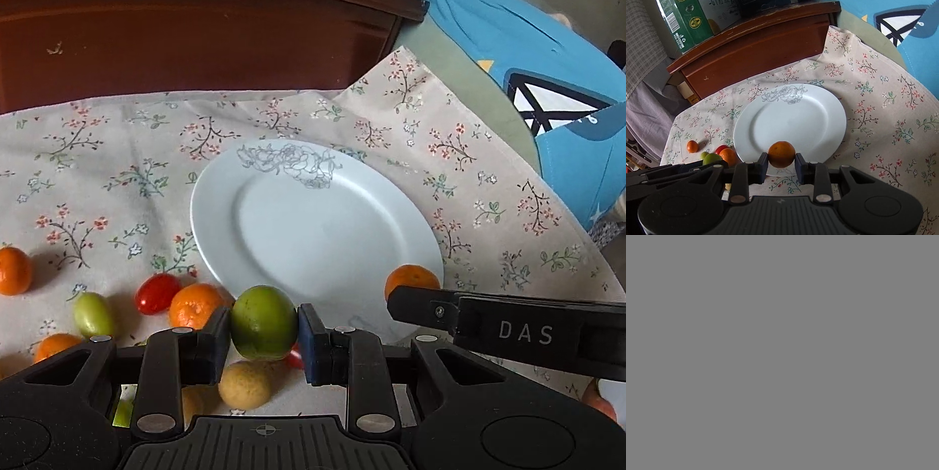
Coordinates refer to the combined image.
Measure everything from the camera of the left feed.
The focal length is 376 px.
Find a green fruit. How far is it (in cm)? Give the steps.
Location: (263, 322)
Edge pixels: (264, 284), (264, 361)
Size in the image = 361 - 284 = 77 px
True size ≈ 3.0 cm
Depth = focal length * true size / size in the image = 376 * 3.0 / 77 = 14.6 cm
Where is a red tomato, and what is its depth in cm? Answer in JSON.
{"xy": [157, 293], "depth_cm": 20.7}
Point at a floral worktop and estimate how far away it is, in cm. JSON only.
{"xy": [15, 158], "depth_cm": 26.4}
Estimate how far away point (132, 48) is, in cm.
30.2
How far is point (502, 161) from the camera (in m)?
0.324
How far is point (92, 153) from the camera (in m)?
0.291
